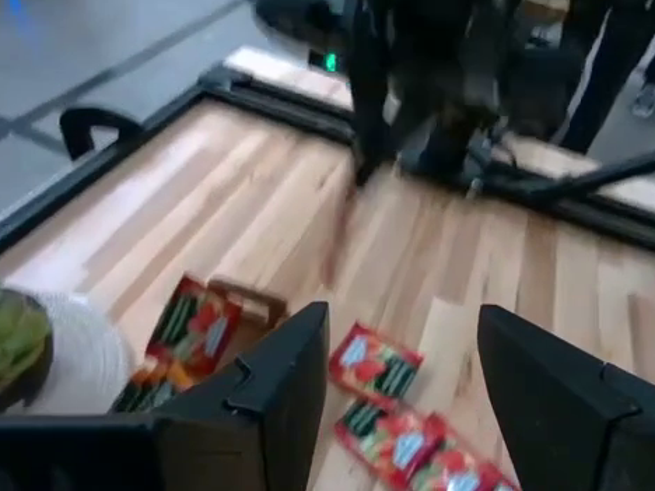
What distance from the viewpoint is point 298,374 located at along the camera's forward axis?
0.246 ft

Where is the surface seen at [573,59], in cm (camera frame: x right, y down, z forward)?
(13.8, -10.5, 24.2)

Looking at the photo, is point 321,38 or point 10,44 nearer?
point 321,38

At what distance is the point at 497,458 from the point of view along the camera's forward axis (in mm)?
371

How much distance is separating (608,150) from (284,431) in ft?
9.230

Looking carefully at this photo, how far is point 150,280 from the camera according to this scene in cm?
46.6

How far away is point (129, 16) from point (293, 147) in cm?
268.7

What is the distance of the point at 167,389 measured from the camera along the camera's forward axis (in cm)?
32.4

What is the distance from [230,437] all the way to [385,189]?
569 millimetres

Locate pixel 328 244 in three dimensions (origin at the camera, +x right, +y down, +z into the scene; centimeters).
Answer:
(0.2, -0.2, 52.3)

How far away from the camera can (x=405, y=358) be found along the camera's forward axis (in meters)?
0.421

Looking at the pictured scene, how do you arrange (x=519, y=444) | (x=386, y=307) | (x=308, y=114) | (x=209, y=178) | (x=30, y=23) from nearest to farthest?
(x=519, y=444)
(x=386, y=307)
(x=209, y=178)
(x=308, y=114)
(x=30, y=23)

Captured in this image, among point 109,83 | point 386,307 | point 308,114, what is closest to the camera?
point 386,307

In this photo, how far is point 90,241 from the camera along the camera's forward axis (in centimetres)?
49.2

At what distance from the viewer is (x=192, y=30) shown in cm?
275.5

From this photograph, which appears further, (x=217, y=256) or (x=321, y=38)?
(x=217, y=256)

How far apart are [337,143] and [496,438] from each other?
0.443m

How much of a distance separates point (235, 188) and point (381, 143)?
0.341 m

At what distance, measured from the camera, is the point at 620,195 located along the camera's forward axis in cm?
63.9

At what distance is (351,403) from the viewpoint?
15.56 inches

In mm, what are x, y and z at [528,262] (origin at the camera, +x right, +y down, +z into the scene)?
(246, 21, 534)

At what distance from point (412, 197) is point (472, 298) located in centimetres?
17.0

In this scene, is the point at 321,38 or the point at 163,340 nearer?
the point at 321,38
